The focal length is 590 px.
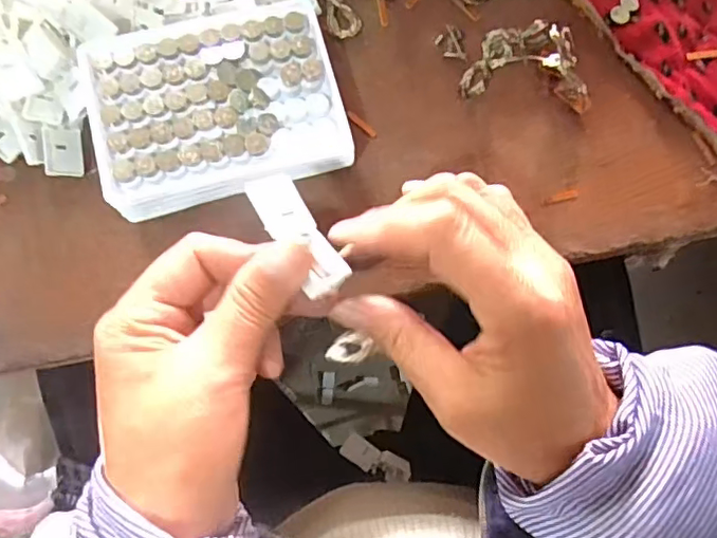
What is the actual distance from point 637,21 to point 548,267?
0.777 ft

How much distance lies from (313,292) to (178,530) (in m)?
0.100

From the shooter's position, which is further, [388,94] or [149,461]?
[388,94]

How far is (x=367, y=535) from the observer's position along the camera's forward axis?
1.140 ft

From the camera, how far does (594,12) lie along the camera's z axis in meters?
0.374

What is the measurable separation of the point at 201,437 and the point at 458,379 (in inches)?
3.81

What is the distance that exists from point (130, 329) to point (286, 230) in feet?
0.238

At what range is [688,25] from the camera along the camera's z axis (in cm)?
37.3

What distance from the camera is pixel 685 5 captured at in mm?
377

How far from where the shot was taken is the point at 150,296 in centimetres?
23.3

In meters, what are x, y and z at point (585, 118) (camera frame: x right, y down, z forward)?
(0.136, -0.090, 0.360)

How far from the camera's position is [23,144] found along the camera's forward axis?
0.326 metres

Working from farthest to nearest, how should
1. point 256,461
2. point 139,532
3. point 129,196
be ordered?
point 256,461
point 129,196
point 139,532

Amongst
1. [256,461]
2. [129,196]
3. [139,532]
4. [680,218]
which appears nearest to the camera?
[139,532]

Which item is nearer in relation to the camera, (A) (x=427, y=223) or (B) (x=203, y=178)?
(A) (x=427, y=223)

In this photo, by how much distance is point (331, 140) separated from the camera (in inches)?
12.83

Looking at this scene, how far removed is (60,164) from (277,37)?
14.1 centimetres

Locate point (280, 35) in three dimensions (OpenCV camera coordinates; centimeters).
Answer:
(-4.3, -12.9, 33.1)

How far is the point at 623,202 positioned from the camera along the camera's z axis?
0.351 metres

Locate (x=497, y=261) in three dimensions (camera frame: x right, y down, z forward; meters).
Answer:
(0.048, -0.002, 0.204)

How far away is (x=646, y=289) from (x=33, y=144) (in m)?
0.762

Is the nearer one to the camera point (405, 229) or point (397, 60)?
point (405, 229)

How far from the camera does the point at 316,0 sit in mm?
370
